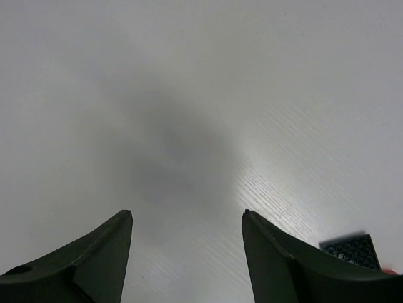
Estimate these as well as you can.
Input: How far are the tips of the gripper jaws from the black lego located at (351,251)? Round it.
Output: About 9 in.
